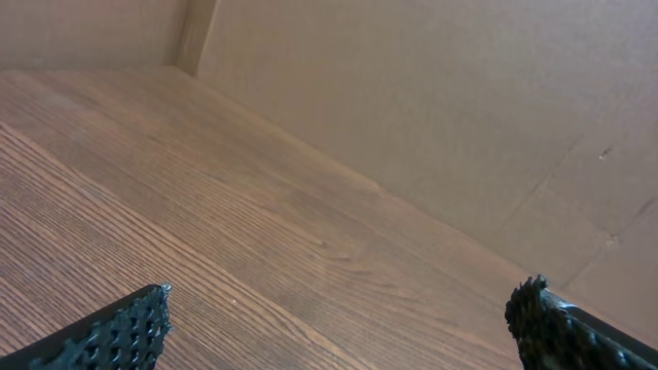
<question>Is it the point at (57, 218) or the point at (550, 236) that's farther from the camera?</question>
<answer>the point at (550, 236)</answer>
<question>From where the camera sits, does the point at (115, 290) lie nearer than the point at (552, 37)? (Y/N)</question>
<answer>Y</answer>
<question>Depth reading at the point at (209, 131)?</question>
<answer>54.3 centimetres</answer>
<question>The point at (508, 176) — depth?</question>
<answer>57.3 centimetres</answer>
<question>What's the z-distance of the point at (511, 39) from the camera?</question>
<answer>51.0 centimetres</answer>
